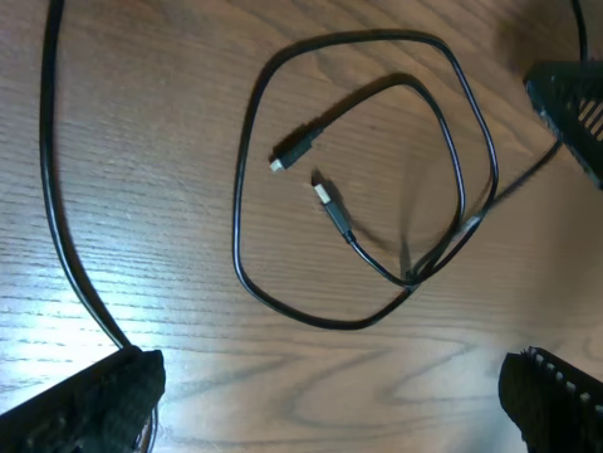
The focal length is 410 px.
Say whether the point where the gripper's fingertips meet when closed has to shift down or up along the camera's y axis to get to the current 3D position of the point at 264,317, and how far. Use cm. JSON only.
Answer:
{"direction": "down", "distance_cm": 2.5}

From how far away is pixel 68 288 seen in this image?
21.1 cm

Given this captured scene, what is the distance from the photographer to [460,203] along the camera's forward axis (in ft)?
0.995

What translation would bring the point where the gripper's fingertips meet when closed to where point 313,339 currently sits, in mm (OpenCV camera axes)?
(2, 46, 194)

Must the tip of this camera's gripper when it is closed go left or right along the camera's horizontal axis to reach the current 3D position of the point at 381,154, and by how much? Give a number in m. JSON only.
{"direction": "right", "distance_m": 0.045}

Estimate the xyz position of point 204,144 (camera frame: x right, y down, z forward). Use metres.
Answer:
(-0.049, -0.042, 0.213)

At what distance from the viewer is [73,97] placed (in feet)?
0.606

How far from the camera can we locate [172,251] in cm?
22.6

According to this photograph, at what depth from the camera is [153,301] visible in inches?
9.11

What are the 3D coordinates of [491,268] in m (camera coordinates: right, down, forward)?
(0.169, 0.037, 0.348)

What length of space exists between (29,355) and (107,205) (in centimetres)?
8.6

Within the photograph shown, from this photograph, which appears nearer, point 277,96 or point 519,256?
point 277,96

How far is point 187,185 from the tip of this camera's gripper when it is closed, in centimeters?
14.9

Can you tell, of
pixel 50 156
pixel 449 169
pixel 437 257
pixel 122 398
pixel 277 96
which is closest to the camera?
pixel 122 398

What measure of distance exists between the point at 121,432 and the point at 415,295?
26.4 cm

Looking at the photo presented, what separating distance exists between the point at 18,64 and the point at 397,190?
0.692ft

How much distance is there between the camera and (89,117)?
190mm

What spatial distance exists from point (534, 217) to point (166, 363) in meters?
0.318

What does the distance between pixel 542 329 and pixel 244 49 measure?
41.2 cm

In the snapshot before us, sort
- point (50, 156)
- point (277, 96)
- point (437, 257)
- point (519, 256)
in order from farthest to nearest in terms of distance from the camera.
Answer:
point (519, 256) > point (437, 257) > point (277, 96) > point (50, 156)

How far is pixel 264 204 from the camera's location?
238 mm

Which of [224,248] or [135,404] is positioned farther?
[224,248]

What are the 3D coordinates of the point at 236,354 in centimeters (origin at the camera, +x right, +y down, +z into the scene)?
(-4.1, 8.2, 26.6)

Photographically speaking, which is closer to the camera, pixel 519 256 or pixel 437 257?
pixel 437 257

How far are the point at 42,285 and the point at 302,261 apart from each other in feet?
0.452

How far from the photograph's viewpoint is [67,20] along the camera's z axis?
17.5 centimetres

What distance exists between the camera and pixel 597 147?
0.193 m
